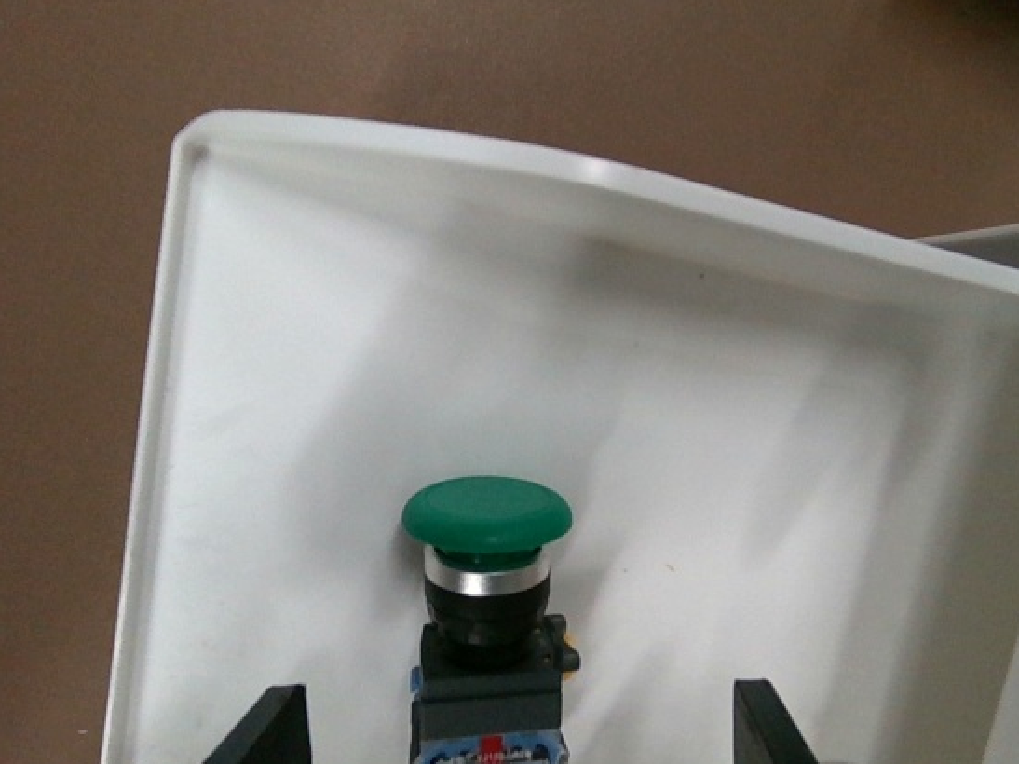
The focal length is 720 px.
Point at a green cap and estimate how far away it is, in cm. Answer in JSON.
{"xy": [490, 513], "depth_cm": 16.3}
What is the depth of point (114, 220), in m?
0.224
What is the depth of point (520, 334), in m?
0.176
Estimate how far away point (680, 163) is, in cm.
25.7
